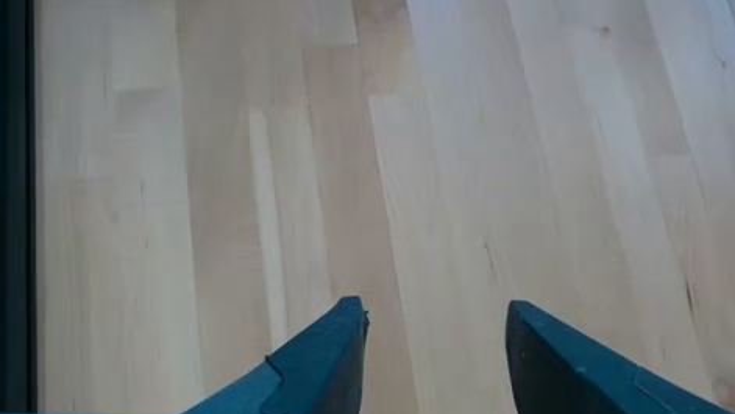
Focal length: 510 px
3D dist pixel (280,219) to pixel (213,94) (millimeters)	116
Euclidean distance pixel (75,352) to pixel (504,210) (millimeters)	324
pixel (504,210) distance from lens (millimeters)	402
